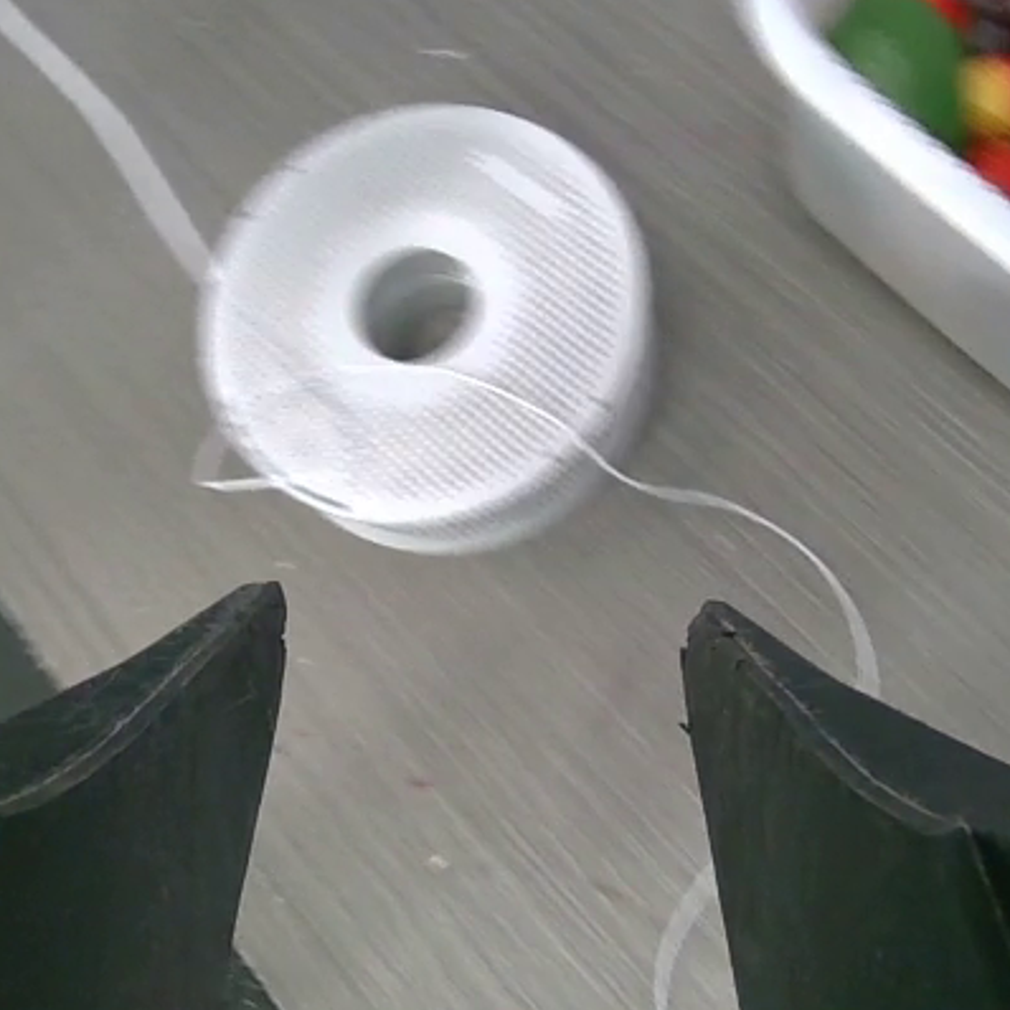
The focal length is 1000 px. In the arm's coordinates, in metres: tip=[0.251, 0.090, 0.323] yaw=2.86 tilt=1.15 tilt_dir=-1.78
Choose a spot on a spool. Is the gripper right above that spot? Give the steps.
Spool: at (521, 247)
Spot straight below the gripper: (604, 721)
Error right in the image: about -0.026 m
Error up in the image: about 0.199 m
Image right, in the arm's axes = (cos(yaw), sin(yaw)) = (cos(2.86), sin(2.86)) = (-0.961, 0.278)
Image up, in the arm's axes = (-sin(yaw), cos(yaw)) = (-0.278, -0.961)
Move = error right * image right + error up * image up = -0.026 * (-0.961, 0.278) + 0.199 * (-0.278, -0.961) = (-0.030, -0.198) m
New position = tip + move = (0.251, 0.090) + (-0.030, -0.198) = (0.221, -0.108) m
Distance to move = sqrt((-0.030)^2 + (-0.198)^2) = 0.200 m
Lined up (within 0.02 m)? 0.200 >= 0.02, so no
